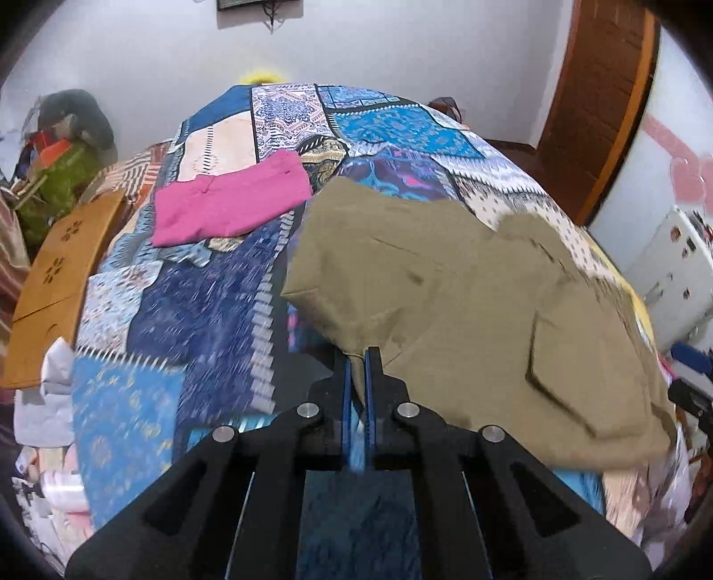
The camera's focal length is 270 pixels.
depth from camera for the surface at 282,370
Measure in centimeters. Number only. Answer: 15
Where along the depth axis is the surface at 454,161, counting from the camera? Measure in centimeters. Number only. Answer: 40
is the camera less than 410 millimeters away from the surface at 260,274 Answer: Yep.
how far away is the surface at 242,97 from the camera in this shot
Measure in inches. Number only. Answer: 20
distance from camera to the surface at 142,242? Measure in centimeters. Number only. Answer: 31
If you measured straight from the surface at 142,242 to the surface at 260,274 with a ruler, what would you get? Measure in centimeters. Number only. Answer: 27
